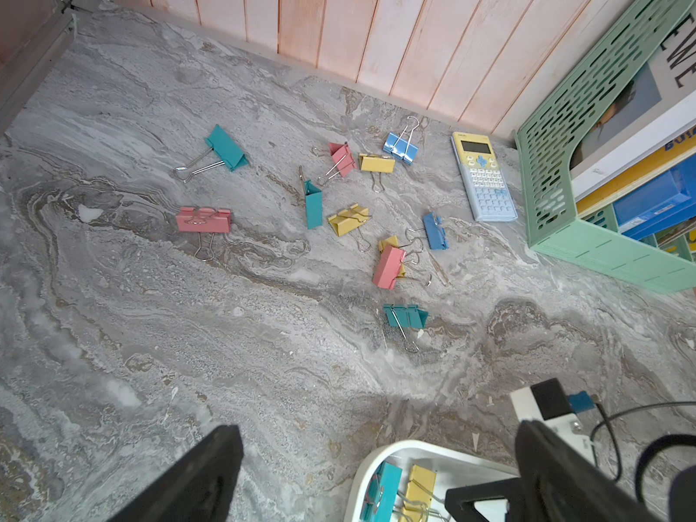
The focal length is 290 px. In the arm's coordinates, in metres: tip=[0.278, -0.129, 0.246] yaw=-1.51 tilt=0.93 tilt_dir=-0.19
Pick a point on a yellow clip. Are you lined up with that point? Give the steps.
Yellow clip: pixel (419, 486)
Where the gripper would land, going straight down: (306, 415)
Error right in the picture ≈ 0.115 m
Error up in the picture ≈ -0.060 m
Picture right, in the arm's axes = (cos(yaw), sin(yaw)) = (cos(-1.51), sin(-1.51)) = (0.061, -0.998)
Picture up, in the arm's axes = (-sin(yaw), cos(yaw)) = (0.998, 0.061)
Move = error right * picture right + error up * picture up = 0.115 * (0.061, -0.998) + (-0.060) * (0.998, 0.061) = (-0.053, -0.118) m
Target = tip + move = (0.278, -0.129) + (-0.053, -0.118) = (0.225, -0.247) m
Length of the move = sqrt((-0.053)^2 + (-0.118)^2) = 0.129 m
Lined up (within 0.02 m)? 0.129 >= 0.02, so no
